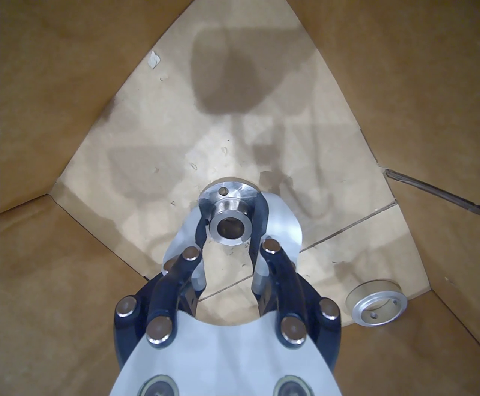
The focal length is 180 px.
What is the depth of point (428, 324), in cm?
14.7
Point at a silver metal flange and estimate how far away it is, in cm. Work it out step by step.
Position in the image: (379, 301)
Edge pixels: (351, 315), (400, 290)
Span in pixels = √((400 − 351)² + (315 − 290)²) = 55 px
Actual span ≈ 5.0 cm
Distance = focal length × actual span / span in pixels = 180 × 5.0 / 55 = 16.4 cm
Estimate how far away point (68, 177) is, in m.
0.144
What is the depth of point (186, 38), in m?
0.101
